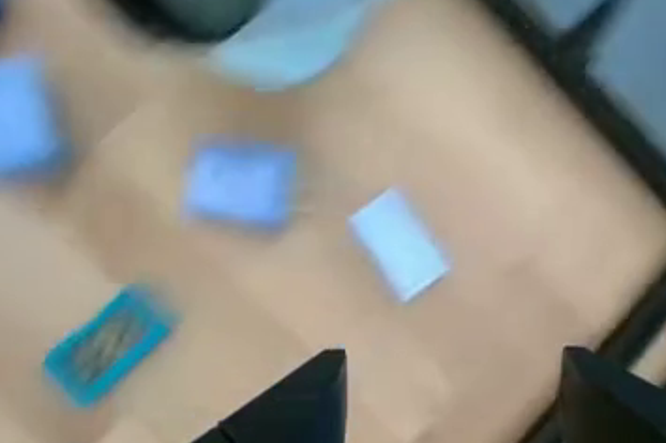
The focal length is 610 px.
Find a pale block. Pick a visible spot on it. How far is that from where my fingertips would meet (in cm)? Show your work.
Where the fingertips would meet: pixel (460, 376), depth ≈ 10.9 cm
Pale block: pixel (400, 243), depth ≈ 37.4 cm
Ahead = object depth - fingertip depth = 37.4 - 10.9 = 26.5 cm
Right of the fingertips ≈ -1.1 cm
Down from the fingertips ≈ -3.6 cm
Straight-line distance = sqrt(ahead^2 + right^2 + down^2) = sqrt(26.5^2 + (-1.1)^2 + (-3.6)^2) = 26.8 cm
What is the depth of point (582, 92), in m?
0.408
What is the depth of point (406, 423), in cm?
38.1
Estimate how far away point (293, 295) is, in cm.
37.1
